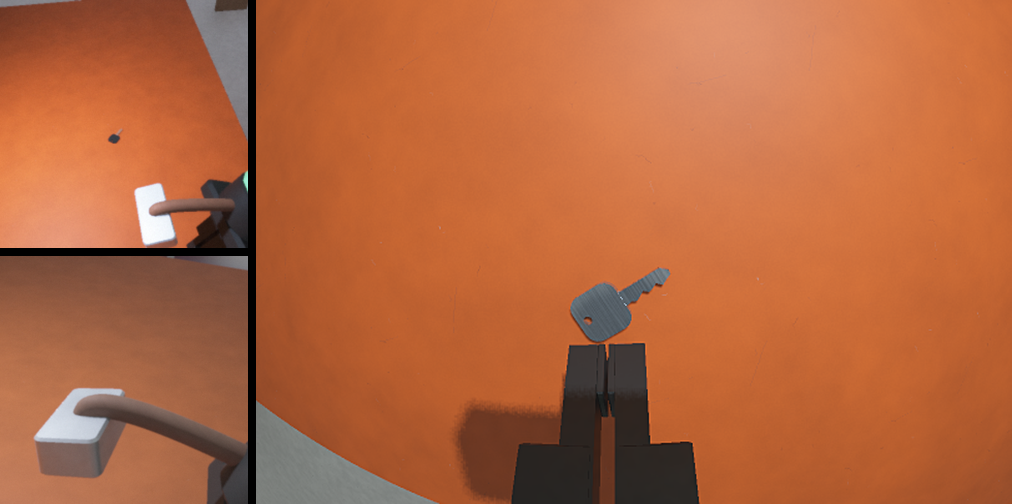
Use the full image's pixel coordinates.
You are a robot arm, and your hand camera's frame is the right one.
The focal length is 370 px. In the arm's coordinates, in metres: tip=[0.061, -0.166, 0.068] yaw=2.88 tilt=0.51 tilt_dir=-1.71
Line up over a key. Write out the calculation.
Key: at (612, 305)
Going straight down, the gripper lands at: (621, 315)
Error right in the picture ~ -0.004 m
Error up in the picture ~ 0.005 m
Picture right, in the arm's axes = (cos(yaw), sin(yaw)) = (cos(2.88), sin(2.88)) = (-0.966, 0.259)
Picture up, in the arm's axes = (-sin(yaw), cos(yaw)) = (-0.259, -0.966)
Move = error right * picture right + error up * picture up = -0.004 * (-0.966, 0.259) + 0.005 * (-0.259, -0.966) = (0.003, -0.006) m
Target = tip + move = (0.061, -0.166) + (0.003, -0.006) = (0.064, -0.172) m
Distance to move = sqrt(0.003**2 + (-0.006)**2) = 0.007 m
Lined up to begin with (within 0.02 m)? 0.007 < 0.02, so yes
